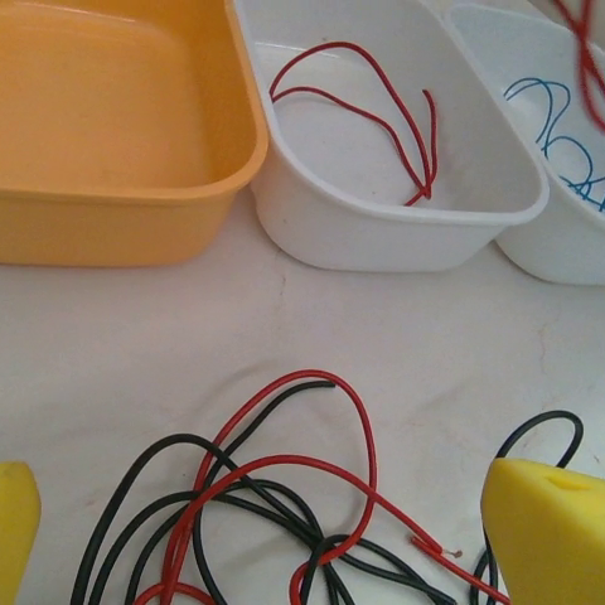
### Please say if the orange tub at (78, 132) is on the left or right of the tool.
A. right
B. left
B

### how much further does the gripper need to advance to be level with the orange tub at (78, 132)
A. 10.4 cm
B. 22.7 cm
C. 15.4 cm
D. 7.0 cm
B

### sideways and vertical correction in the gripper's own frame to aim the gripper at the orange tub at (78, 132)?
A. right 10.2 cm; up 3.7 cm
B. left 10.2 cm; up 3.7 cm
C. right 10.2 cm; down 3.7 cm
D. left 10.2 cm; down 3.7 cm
B

